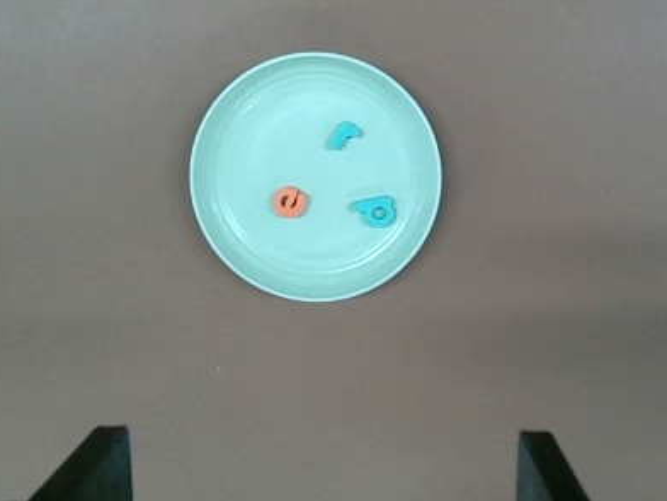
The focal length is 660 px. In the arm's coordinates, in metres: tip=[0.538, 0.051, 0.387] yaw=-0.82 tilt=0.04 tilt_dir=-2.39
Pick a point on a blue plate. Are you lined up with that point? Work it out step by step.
Blue plate: pixel (322, 125)
Going straight down, the gripper lands at: (355, 207)
Error right in the image ≈ -0.026 m
Error up in the image ≈ 0.067 m
Image right, in the arm's axes = (cos(yaw), sin(yaw)) = (cos(-0.82), sin(-0.82)) = (0.682, -0.731)
Image up, in the arm's axes = (-sin(yaw), cos(yaw)) = (0.731, 0.682)
Move = error right × image right + error up × image up = -0.026 × (0.682, -0.731) + 0.067 × (0.731, 0.682) = (0.031, 0.065) m
New position = tip + move = (0.538, 0.051) + (0.031, 0.065) = (0.569, 0.116) m
Distance to move = √(0.031² + 0.065²) = 0.072 m
Lined up (within 0.02 m)? 0.072 ≥ 0.02, so no
